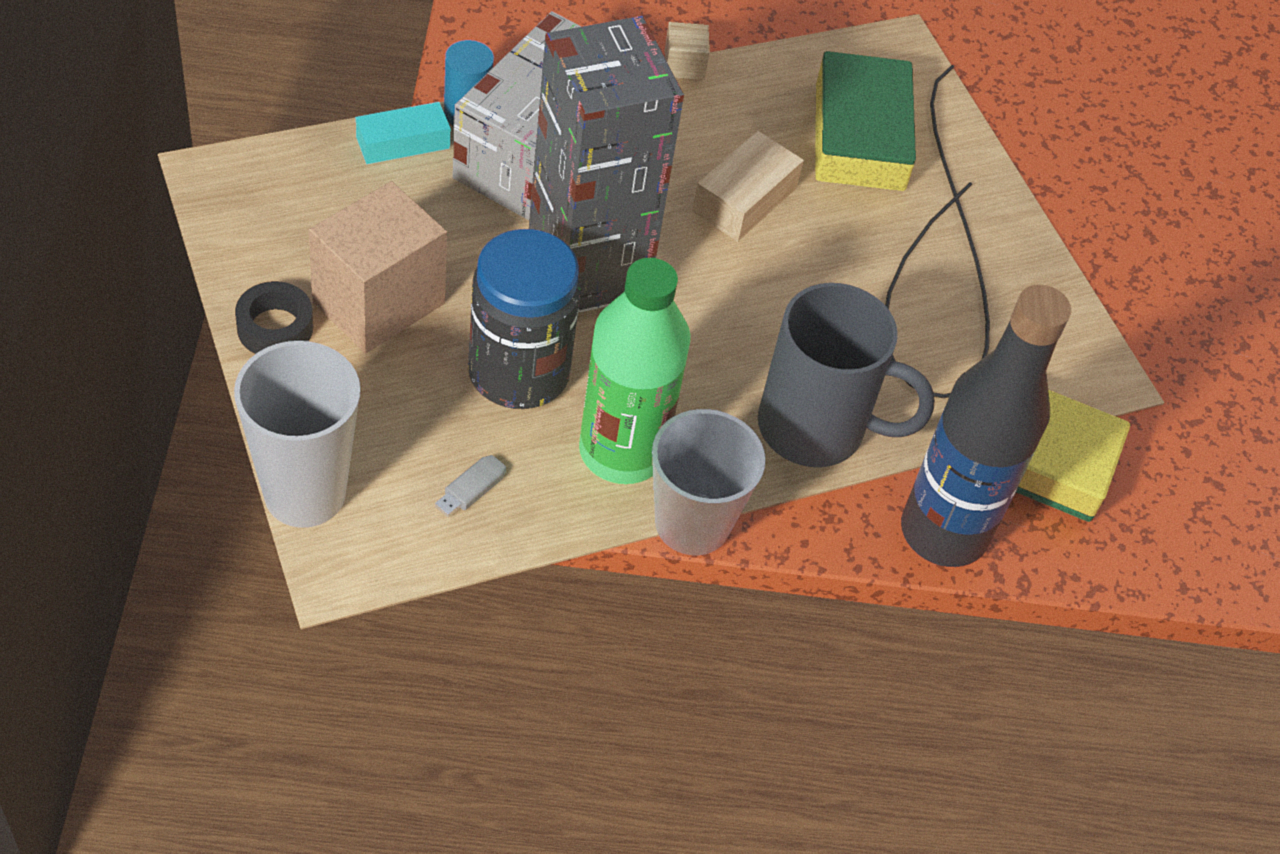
Depth of the mug at (825, 398) from the viewer? I need it in mm. -> 1176
Find the distance between the block at (402, 133) and the camera. I need it in mm. -> 1345
If I'm looking through this camera, how far away is the box at (604, 149)? I need it in mm. -> 1163
